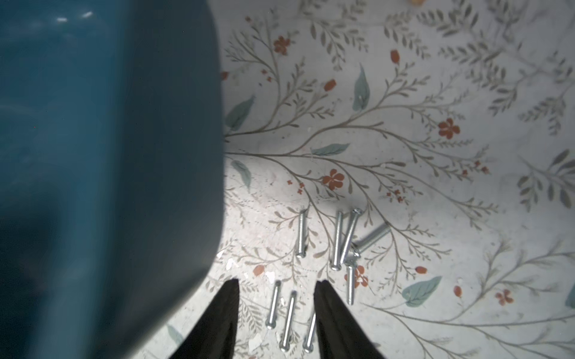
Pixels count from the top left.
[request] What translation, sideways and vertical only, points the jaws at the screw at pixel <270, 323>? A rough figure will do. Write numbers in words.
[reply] Left: one centimetre, down: nine centimetres
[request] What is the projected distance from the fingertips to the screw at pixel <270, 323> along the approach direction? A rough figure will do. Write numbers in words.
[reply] Four centimetres
